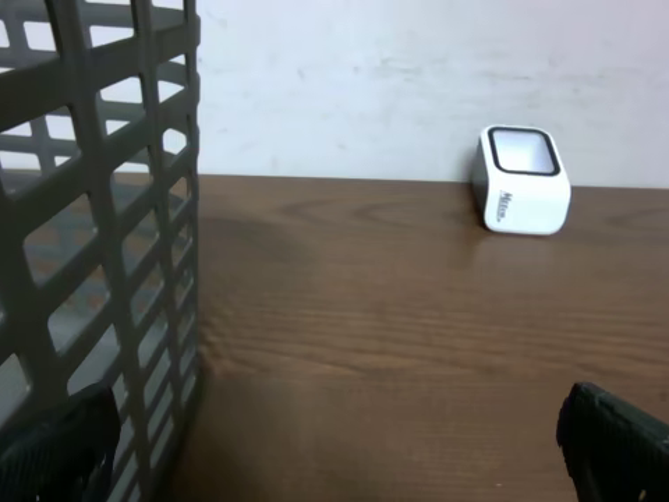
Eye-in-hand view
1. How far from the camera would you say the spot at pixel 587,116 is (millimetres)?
about 588 mm
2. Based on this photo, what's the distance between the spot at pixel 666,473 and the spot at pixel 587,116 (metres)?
about 0.628 m
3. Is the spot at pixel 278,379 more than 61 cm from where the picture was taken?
no
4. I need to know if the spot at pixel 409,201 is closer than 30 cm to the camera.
no
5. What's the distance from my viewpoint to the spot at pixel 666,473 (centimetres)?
about 6.6 cm
